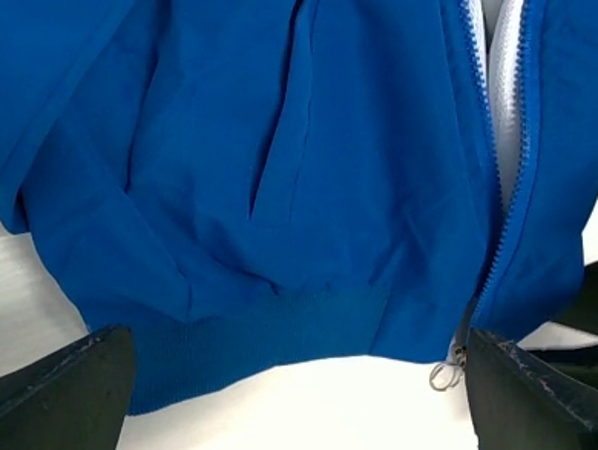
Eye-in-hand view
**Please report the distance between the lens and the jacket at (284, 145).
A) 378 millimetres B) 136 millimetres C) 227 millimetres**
C) 227 millimetres

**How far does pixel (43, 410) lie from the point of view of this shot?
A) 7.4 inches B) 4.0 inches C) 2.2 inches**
B) 4.0 inches

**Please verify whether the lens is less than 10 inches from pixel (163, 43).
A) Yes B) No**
A) Yes

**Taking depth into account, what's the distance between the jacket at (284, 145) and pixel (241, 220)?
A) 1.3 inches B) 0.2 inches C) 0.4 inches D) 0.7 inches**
A) 1.3 inches

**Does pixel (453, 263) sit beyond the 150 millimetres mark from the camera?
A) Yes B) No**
A) Yes

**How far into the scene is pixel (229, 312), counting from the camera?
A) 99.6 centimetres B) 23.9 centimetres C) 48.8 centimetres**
B) 23.9 centimetres

